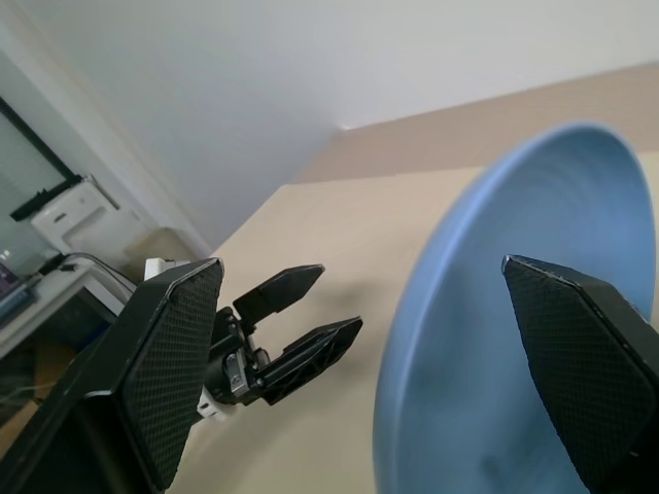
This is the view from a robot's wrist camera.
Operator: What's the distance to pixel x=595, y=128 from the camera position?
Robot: 5.5 inches
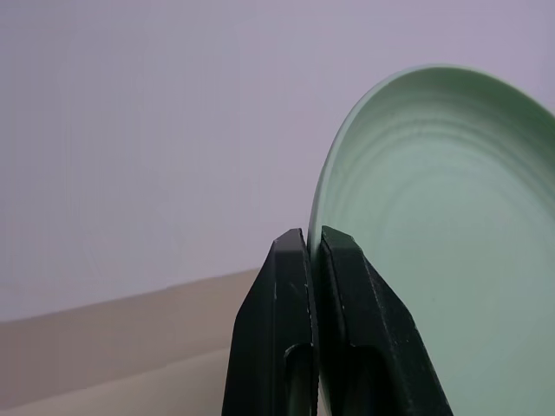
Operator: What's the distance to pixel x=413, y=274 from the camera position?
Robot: 5.0 inches
